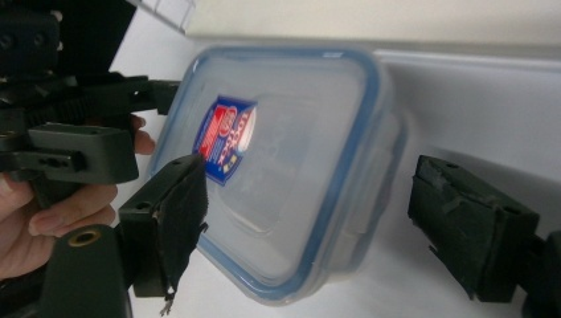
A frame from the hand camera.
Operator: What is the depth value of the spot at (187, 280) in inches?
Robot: 7.7
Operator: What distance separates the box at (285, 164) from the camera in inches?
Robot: 3.9
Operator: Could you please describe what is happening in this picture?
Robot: A translucent plastic container with a blue rim is tilted on a pale surface, with black gripper parts on either side of it. A person's hand is partly visible at the left edge, next to the black mechanism.
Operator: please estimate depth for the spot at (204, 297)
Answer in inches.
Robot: 7.1
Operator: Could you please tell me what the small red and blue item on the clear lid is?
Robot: It is a printed label or sticker.
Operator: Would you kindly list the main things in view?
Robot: Plastic container, sticker, black gripper parts, human hand, pale surface
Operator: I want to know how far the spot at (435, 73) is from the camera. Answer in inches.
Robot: 5.0
